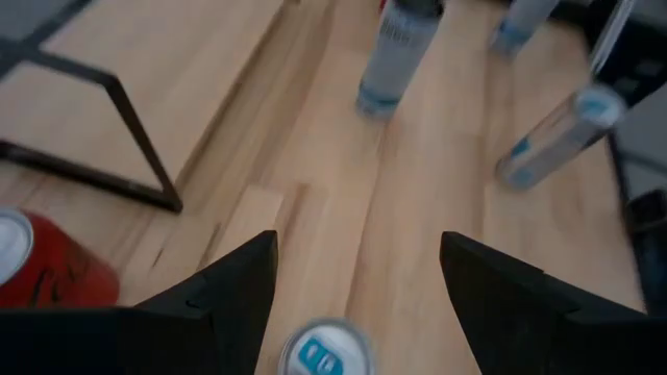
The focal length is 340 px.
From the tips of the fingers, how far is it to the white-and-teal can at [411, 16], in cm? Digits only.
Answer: 27.6
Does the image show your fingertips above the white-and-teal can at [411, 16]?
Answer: no
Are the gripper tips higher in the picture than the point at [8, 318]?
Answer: yes
